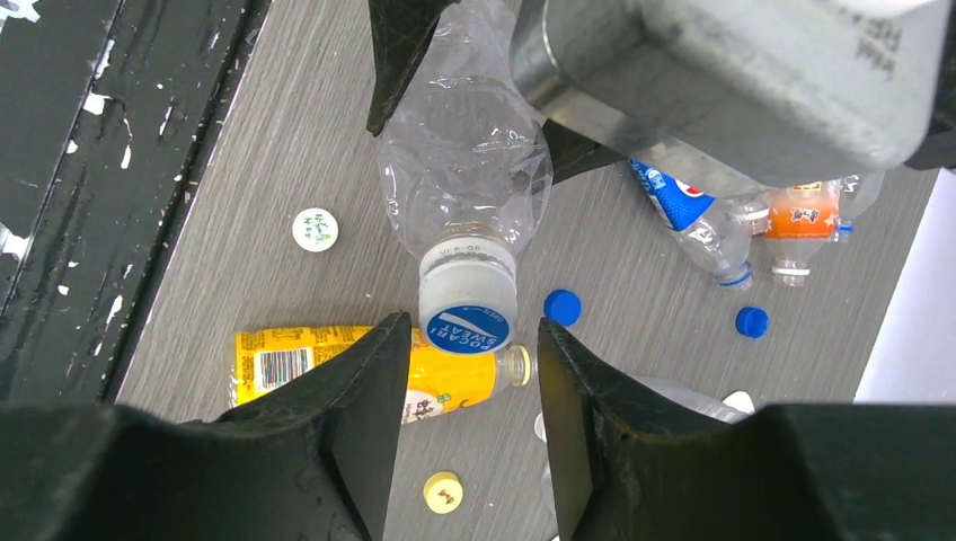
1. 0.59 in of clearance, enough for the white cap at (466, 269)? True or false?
False
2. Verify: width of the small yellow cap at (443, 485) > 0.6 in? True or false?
True
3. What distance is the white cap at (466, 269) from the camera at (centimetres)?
14 cm
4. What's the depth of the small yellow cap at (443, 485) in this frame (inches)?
15 in
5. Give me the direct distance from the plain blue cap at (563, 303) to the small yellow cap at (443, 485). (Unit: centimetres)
17 cm
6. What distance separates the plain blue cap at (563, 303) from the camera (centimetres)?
40 cm
